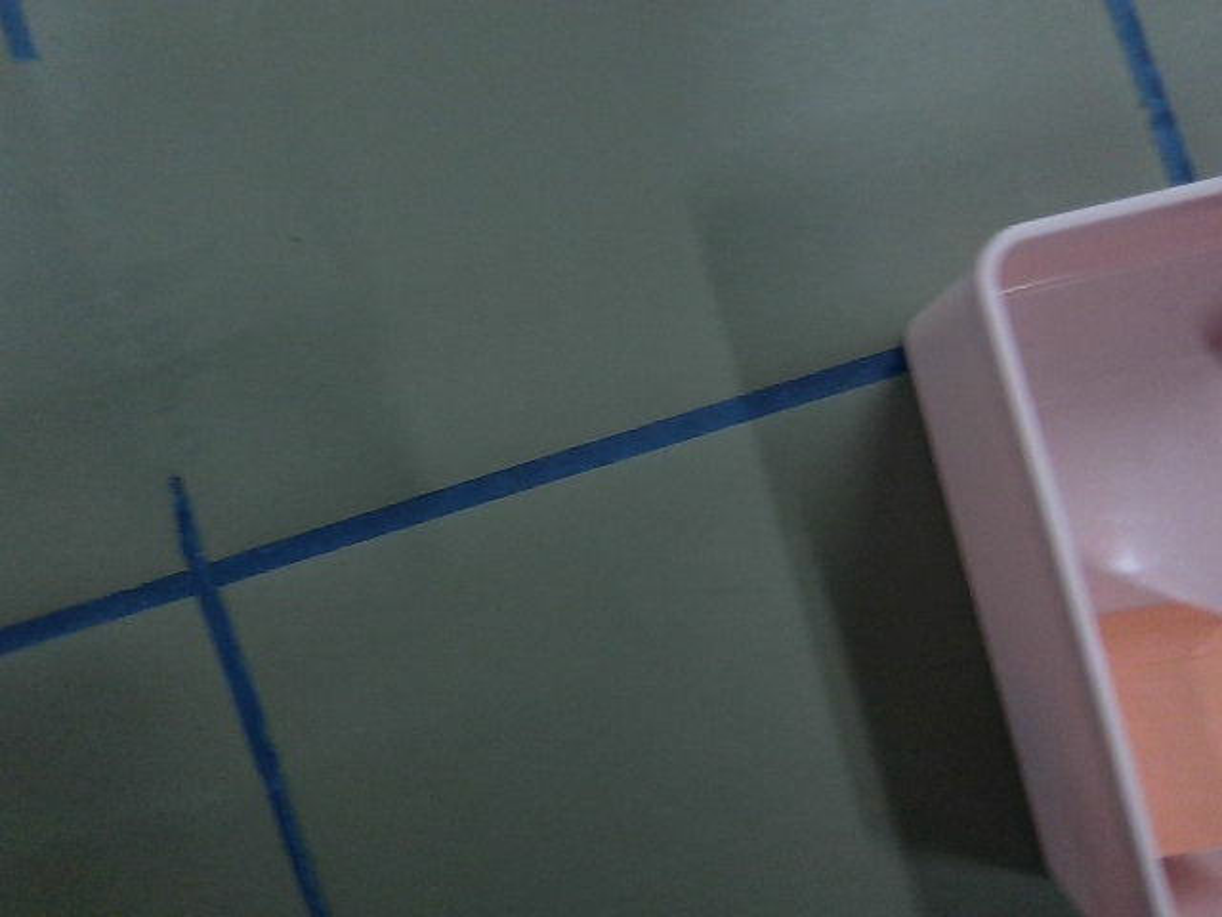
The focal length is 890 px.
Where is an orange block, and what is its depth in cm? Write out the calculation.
Position in the image: (1165, 648)
Opposite edges: (1158, 607), (1198, 850)
Size in pixels = √((1198 − 1158)² + (850 − 607)²) = 246 px
Real size ≈ 8.2 cm
Distance from the camera = focal length × real size / size in pixels = 890 × 8.2 / 246 = 29.7 cm
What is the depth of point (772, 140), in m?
0.34
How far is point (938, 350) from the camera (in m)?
0.29
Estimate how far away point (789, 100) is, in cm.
33.5
